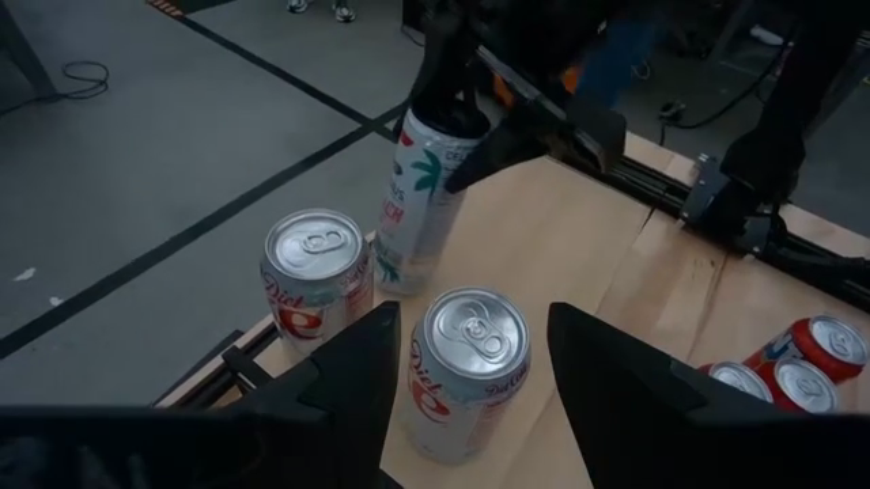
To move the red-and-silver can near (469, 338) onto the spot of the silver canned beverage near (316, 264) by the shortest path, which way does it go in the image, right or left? Left
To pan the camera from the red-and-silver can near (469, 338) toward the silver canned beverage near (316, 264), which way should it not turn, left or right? Right
